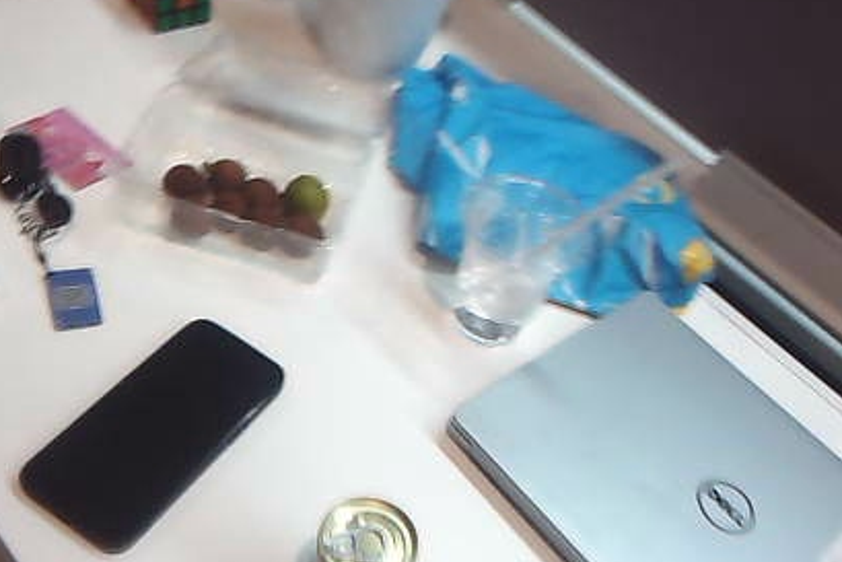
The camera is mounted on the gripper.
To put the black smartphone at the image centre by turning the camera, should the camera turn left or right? left
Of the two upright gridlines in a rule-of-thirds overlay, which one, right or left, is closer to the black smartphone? left
